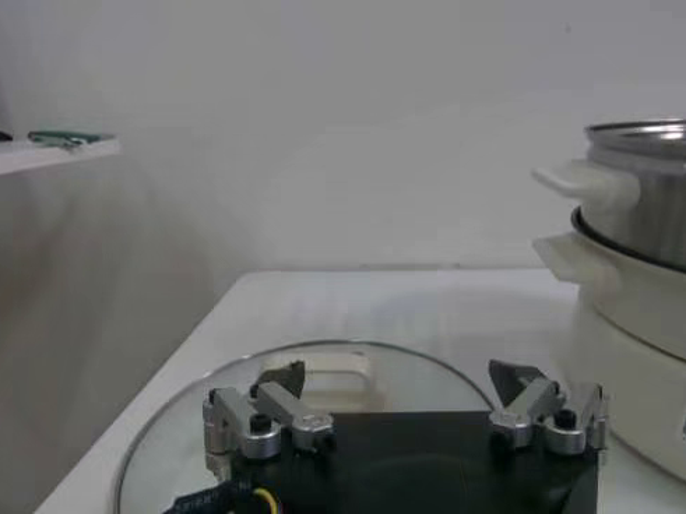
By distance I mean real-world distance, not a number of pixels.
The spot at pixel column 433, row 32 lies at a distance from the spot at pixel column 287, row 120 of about 23 cm.
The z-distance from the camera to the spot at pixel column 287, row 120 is 65 cm.
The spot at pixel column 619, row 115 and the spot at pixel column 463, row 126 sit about 21 cm from each other.
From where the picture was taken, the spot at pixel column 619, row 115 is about 59 cm away.
